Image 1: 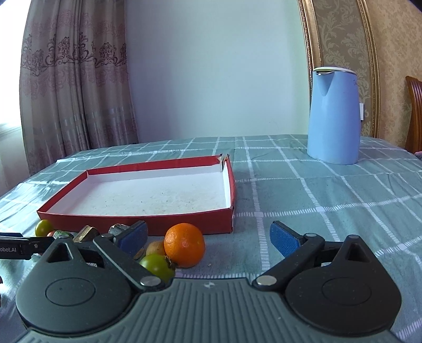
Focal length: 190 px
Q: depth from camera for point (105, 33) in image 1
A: 38.4 inches
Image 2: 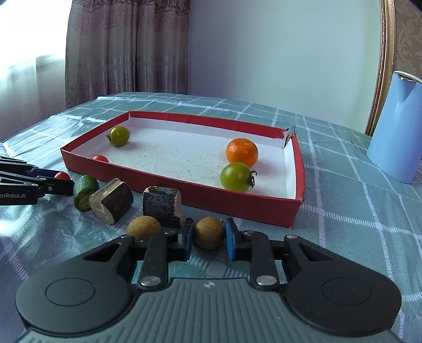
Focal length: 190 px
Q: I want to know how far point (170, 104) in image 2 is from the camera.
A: 21.3 inches
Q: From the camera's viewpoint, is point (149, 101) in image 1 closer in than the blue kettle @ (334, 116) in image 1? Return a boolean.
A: False
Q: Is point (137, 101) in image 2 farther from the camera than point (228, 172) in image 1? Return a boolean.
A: True
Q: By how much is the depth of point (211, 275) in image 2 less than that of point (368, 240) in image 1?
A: 1.3 inches
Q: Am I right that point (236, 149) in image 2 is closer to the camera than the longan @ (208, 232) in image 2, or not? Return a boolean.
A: False
